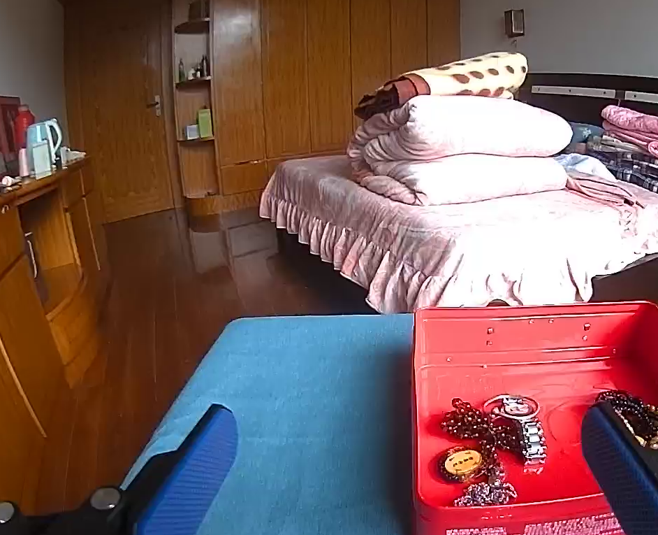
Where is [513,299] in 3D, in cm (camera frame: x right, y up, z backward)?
(47.1, -8.2, -102.6)

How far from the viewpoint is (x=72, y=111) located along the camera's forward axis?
10.289 feet

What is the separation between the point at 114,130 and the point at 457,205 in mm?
3304

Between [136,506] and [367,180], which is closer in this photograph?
[136,506]

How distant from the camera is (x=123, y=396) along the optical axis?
1.265m

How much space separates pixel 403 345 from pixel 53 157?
1.864 metres

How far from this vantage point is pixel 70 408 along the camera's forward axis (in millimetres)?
1162

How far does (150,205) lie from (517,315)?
3781mm

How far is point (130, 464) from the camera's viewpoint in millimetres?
980

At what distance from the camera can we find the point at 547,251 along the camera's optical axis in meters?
1.043

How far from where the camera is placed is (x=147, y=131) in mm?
3426

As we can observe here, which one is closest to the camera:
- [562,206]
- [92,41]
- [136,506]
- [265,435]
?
[136,506]

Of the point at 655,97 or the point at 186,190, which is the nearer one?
the point at 655,97

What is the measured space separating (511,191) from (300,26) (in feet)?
8.740

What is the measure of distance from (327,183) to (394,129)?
0.486m

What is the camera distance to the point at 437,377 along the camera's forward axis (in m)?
0.392

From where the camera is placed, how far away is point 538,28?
2678 mm

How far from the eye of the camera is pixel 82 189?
1.942 m

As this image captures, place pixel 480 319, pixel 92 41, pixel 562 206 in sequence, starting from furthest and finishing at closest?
pixel 92 41 > pixel 562 206 > pixel 480 319

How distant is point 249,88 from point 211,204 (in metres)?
0.962

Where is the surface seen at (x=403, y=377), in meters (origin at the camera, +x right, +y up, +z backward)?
(0.070, -0.107, -0.400)

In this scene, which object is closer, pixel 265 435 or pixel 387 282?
pixel 265 435

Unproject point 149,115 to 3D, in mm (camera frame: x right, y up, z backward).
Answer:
(-1622, 1315, -3390)
